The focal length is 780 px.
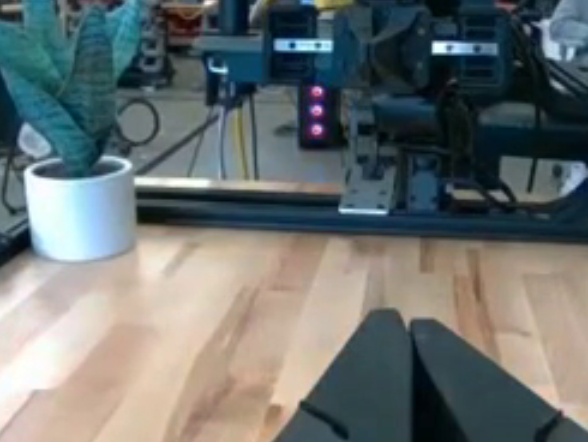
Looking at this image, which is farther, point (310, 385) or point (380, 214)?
point (380, 214)

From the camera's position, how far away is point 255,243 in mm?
593

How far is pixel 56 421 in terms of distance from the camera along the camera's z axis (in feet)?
1.295

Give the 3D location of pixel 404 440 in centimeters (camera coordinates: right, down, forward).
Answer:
(1.0, 2.0, 6.9)

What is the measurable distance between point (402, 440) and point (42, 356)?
1.361 feet

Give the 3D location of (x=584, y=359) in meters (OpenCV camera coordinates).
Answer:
(0.164, 0.078, 0.427)

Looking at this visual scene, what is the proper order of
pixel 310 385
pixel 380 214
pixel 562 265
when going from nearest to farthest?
pixel 310 385 < pixel 562 265 < pixel 380 214

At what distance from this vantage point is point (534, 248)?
0.575 m

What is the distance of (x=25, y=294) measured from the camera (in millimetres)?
526

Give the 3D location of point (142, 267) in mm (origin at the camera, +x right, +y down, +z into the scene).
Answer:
(-105, 33, 556)

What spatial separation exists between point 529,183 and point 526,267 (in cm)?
26.5

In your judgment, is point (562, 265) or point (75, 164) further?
point (75, 164)

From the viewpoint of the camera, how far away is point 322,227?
0.635m

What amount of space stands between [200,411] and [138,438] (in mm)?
33

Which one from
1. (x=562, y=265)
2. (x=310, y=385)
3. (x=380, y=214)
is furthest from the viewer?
(x=380, y=214)

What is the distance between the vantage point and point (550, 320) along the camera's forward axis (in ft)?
1.541

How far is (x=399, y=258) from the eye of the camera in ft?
1.847

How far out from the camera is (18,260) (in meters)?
0.576

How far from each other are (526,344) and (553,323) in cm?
3.3

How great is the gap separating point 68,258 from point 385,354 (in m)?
0.532

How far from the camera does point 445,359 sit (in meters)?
0.089

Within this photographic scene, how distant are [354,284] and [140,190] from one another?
0.259 metres

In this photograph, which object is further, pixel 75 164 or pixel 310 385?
pixel 75 164
